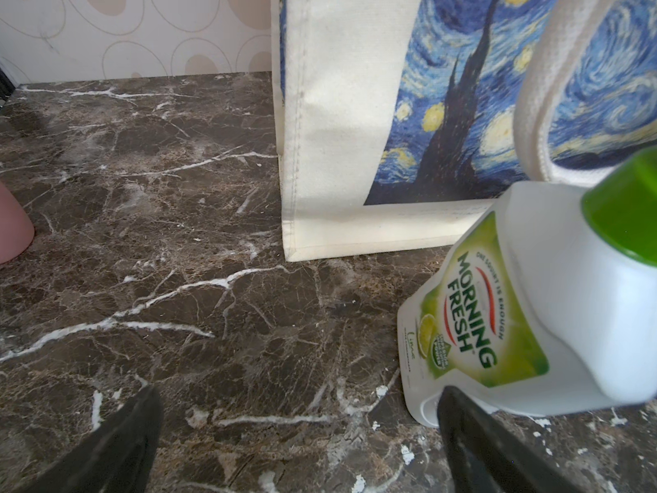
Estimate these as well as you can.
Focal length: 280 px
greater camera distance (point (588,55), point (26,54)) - Point (26,54)
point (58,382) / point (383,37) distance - 303 millimetres
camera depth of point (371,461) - 194 millimetres
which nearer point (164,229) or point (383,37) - Point (383,37)
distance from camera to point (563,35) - 109 millimetres
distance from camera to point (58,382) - 188 millimetres
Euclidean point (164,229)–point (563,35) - 307 millimetres
